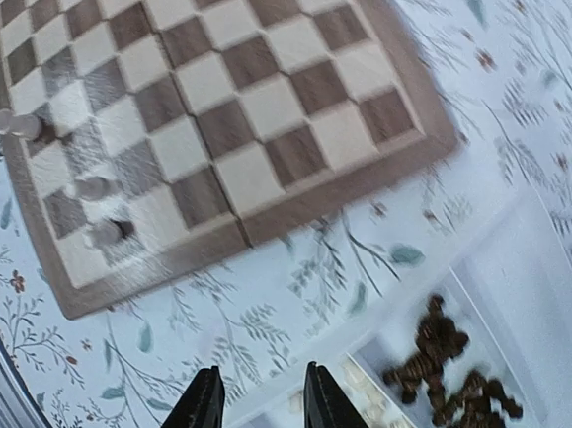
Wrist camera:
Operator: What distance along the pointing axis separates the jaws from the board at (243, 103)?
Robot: 130 mm more.
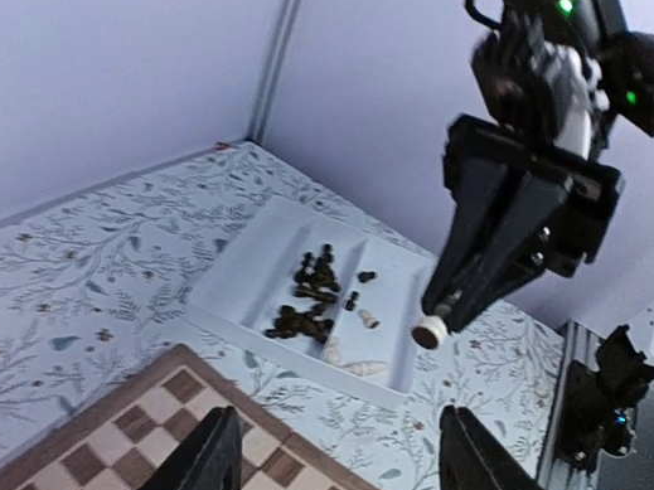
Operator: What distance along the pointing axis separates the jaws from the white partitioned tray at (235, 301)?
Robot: 340 mm more.
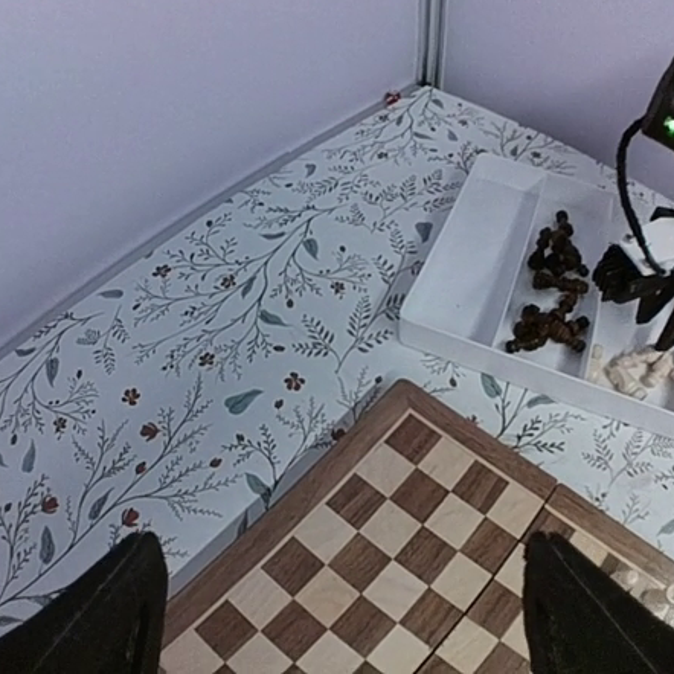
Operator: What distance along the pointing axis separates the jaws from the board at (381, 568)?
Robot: 136 mm more.
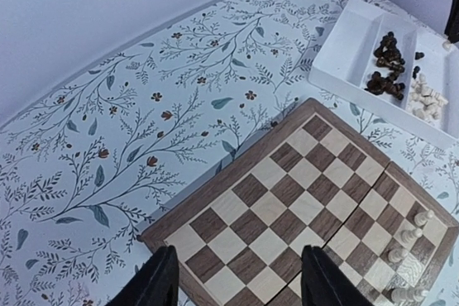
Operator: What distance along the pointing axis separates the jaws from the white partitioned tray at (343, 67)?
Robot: 387 mm more.
